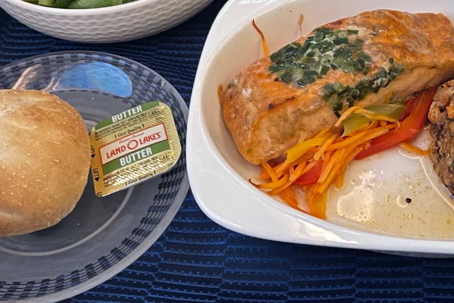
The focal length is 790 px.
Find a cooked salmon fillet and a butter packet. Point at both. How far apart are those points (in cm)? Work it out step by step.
Cooked salmon fillet: at (335, 76), depth ≈ 35.6 cm
Butter packet: at (133, 147), depth ≈ 36.2 cm
Offset across the image ≈ 9.8 cm
Depth offset = 36.2 − 35.6 = 0.6 cm
Total distance = √(offset across the image² + depth offset²) = √(9.8² + 0.6²) = 9.8 cm
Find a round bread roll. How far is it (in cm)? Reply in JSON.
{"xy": [5, 164], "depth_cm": 33.0}
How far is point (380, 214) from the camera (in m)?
0.36
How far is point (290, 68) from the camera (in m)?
0.36
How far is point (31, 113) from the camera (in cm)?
34.7
